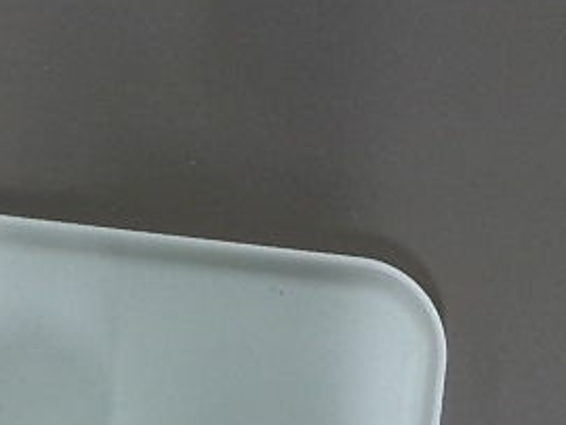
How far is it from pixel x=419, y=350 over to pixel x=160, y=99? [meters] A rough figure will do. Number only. 0.14
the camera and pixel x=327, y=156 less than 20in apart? yes
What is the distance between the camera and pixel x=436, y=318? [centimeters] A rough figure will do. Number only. 36
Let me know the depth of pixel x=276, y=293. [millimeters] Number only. 376
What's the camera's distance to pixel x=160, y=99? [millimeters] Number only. 381
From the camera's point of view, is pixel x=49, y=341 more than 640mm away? no
